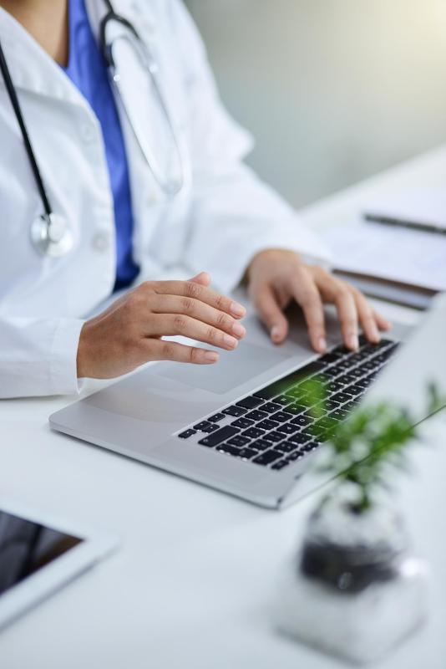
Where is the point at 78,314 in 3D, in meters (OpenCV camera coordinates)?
(-0.20, -0.03, 1.10)

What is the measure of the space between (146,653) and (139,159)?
816 mm

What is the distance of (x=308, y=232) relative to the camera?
127 centimetres

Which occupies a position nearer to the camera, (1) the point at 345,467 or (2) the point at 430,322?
(1) the point at 345,467

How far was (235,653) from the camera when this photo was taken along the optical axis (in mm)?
521

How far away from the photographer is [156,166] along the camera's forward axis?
1156mm

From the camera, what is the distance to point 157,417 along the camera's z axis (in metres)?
0.79

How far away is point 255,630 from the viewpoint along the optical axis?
541 millimetres

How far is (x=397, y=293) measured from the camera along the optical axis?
115cm

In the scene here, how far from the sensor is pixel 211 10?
3.30m

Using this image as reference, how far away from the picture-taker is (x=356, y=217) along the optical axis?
1.46m

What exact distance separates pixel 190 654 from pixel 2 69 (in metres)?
0.73

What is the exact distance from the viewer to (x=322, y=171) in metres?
3.58

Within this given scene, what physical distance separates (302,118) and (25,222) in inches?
109

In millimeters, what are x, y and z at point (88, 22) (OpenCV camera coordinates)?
(-197, -457, 1179)

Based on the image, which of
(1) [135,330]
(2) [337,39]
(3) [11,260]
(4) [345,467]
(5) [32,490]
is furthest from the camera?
(2) [337,39]

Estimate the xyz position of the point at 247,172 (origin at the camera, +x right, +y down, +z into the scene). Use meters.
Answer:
(0.04, -0.29, 1.44)

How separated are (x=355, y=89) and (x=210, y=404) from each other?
309 centimetres

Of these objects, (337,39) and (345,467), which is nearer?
(345,467)

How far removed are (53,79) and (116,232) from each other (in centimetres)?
25

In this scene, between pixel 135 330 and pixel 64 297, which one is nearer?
pixel 135 330

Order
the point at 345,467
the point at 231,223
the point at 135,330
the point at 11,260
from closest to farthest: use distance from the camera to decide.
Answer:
the point at 345,467
the point at 135,330
the point at 11,260
the point at 231,223

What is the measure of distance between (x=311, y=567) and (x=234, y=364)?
1.41 feet
